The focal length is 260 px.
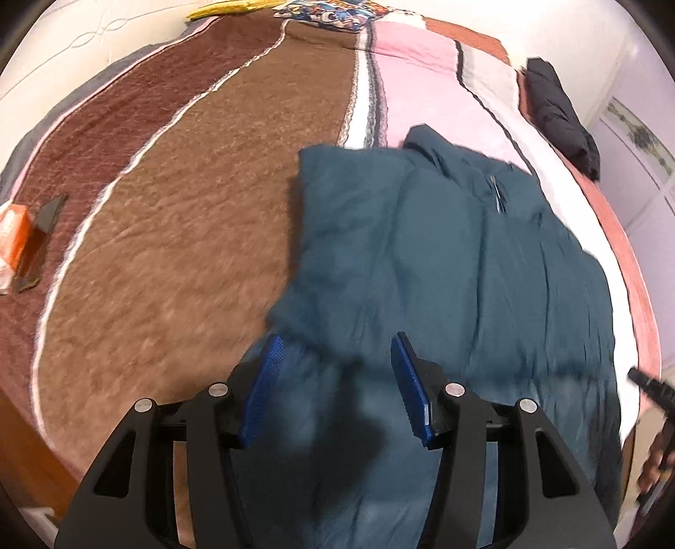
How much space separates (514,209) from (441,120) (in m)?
0.255

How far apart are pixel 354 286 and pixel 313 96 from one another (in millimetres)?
391

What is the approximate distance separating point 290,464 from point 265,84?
56.3 centimetres

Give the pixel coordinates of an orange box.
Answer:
(13,237)

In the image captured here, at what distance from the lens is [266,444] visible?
0.131m

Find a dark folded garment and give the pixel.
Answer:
(557, 114)

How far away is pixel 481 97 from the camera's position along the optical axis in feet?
2.121

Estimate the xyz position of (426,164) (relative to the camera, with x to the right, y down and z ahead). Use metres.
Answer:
(0.107, -0.130, 0.272)

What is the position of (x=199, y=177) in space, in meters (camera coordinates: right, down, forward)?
(-0.151, -0.111, 0.248)

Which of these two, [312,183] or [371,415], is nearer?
[371,415]

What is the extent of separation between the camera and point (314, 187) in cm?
19.2

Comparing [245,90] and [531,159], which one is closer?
[245,90]

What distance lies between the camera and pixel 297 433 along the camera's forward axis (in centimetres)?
13.7

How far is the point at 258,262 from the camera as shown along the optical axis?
0.696ft

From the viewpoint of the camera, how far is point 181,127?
0.292 meters

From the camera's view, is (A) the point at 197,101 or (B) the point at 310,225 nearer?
(B) the point at 310,225

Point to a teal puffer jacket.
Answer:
(443,254)

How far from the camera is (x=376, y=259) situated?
0.167m

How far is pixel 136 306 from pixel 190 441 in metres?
0.182

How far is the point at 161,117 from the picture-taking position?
0.303 m
